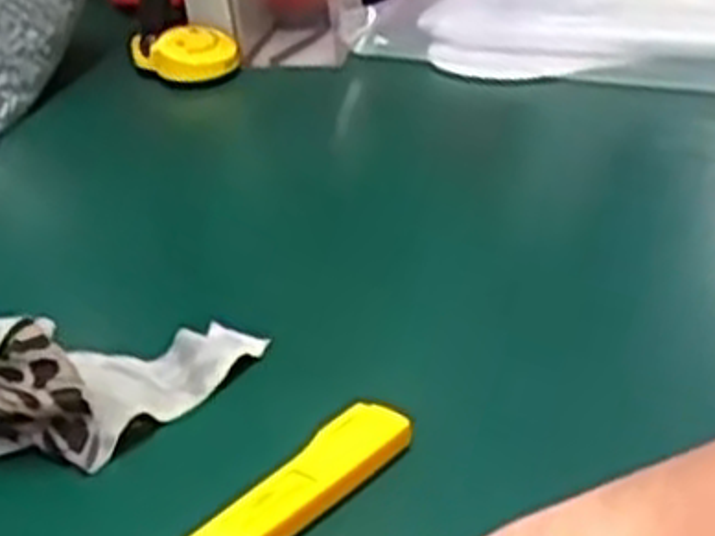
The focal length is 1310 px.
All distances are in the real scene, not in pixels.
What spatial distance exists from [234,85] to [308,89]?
3.9 cm

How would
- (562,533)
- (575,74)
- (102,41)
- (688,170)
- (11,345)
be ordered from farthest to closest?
(102,41) → (575,74) → (688,170) → (11,345) → (562,533)

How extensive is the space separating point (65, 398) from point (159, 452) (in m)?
0.035

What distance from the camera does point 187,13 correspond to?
72.5cm

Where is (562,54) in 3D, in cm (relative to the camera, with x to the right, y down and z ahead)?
(10.1, -10.5, 65.3)

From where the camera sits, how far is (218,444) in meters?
0.429

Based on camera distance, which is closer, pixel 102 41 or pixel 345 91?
pixel 345 91

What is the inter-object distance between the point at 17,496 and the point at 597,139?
318mm

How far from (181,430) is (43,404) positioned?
0.046m

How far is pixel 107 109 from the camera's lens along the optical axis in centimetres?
71.0

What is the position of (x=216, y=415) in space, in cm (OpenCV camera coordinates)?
(-4.7, 4.9, 43.7)

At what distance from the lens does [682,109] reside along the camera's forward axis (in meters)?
0.600

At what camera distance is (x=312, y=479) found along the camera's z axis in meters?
0.379

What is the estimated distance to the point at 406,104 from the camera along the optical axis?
66.4 centimetres

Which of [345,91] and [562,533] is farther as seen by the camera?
[345,91]

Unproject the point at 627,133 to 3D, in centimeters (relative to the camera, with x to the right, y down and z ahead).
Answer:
(12.2, -6.1, 59.5)

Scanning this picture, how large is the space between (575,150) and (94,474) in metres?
0.295

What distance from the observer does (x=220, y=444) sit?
429 millimetres

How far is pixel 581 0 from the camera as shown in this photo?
2.218 ft

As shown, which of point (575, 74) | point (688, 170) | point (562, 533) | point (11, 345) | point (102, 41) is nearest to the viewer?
point (562, 533)

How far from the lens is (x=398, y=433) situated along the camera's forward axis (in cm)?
39.8

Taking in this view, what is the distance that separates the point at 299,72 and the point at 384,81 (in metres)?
0.045
